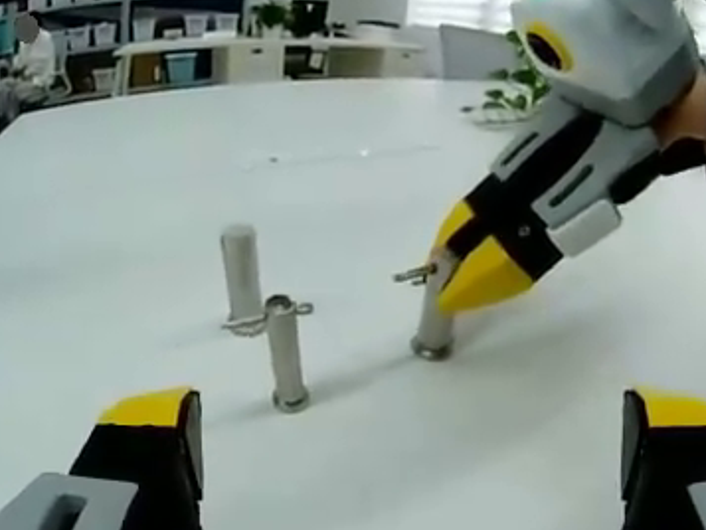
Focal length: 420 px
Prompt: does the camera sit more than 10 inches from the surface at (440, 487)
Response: no

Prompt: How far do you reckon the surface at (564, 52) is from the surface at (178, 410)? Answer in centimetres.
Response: 18.5 centimetres

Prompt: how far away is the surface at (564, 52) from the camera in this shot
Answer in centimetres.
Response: 14.0 centimetres

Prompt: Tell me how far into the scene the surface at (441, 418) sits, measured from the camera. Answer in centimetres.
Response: 20.0 centimetres

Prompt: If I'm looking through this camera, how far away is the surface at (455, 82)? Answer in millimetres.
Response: 1278 millimetres

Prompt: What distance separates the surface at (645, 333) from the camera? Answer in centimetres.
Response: 24.7 centimetres

